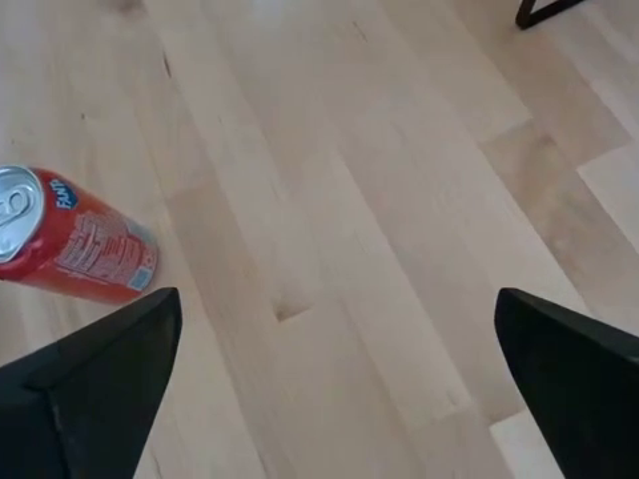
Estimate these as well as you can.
Please tell me the depth of the spot at pixel 181,27 as seen from the camera. -> about 39.6 centimetres
Please tell me the depth of the spot at pixel 156,137 as seen from the camera. -> about 36.4 centimetres
What's the length of the vector from the spot at pixel 509,318 to the spot at pixel 156,137? -> about 33.4 centimetres
Going by depth from the camera, is the spot at pixel 322,208 the nearer one relative to the spot at pixel 368,434? (Y/N) -> N
Where along the depth axis is the spot at pixel 344,61, counting from the camera? -> about 36.2 centimetres
